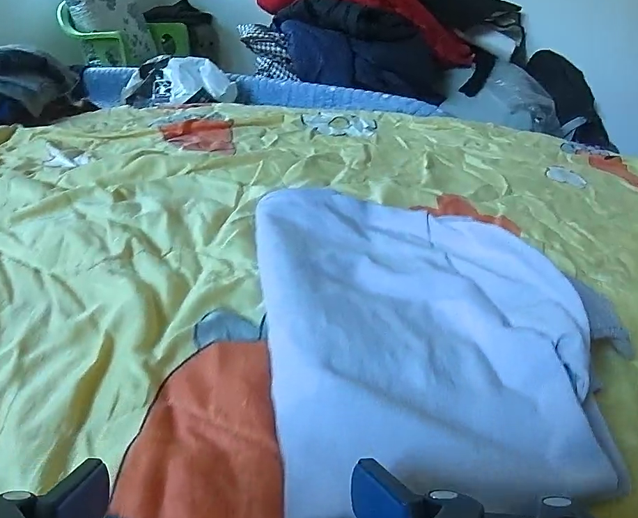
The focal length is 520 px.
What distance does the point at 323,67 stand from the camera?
4.800ft

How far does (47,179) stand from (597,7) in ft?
6.713

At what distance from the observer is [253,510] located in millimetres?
173

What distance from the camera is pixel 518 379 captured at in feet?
0.714

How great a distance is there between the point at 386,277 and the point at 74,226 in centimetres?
21.6

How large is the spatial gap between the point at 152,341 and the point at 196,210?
0.524 ft

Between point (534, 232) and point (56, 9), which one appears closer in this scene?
point (534, 232)

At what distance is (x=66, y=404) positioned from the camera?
0.205m

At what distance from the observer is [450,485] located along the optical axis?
173mm

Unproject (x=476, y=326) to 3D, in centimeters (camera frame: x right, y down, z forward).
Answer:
(7.7, 3.0, 24.6)

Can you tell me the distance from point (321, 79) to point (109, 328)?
1.339 metres

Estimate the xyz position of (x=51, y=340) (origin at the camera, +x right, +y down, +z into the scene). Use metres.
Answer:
(-0.139, 0.040, 0.243)

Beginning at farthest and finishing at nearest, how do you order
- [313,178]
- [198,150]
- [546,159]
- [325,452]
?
[546,159]
[198,150]
[313,178]
[325,452]

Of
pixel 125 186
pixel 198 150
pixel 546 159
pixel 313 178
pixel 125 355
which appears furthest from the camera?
pixel 546 159

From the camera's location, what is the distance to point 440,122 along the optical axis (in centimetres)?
71.0

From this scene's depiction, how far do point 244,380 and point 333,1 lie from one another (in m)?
1.487

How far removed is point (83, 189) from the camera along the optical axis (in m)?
0.396

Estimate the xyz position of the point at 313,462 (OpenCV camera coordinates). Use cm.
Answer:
(-0.1, 7.5, 18.3)

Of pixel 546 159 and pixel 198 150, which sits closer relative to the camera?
pixel 198 150

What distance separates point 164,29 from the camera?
215.1 centimetres

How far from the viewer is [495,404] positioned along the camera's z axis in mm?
207

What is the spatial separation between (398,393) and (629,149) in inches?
82.12

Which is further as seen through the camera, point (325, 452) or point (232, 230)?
point (232, 230)
